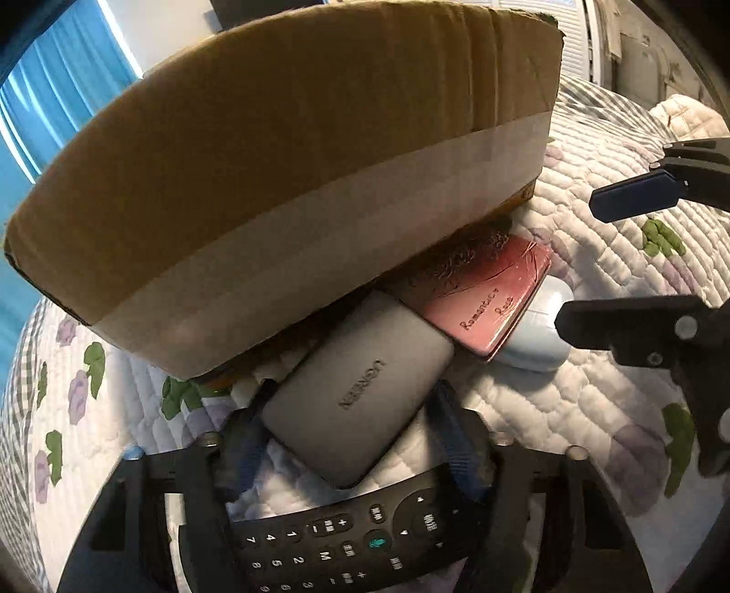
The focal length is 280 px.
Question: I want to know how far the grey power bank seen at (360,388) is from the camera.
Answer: 3.7 inches

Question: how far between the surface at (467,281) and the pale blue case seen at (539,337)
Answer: 1.6 inches

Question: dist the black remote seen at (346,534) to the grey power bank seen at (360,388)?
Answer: 2.6 inches

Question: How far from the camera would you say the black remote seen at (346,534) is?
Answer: 3.6 inches

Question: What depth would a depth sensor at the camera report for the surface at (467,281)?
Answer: 4.7 inches

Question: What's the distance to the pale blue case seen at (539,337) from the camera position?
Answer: 4.0 inches

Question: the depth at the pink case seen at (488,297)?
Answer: 4.4 inches

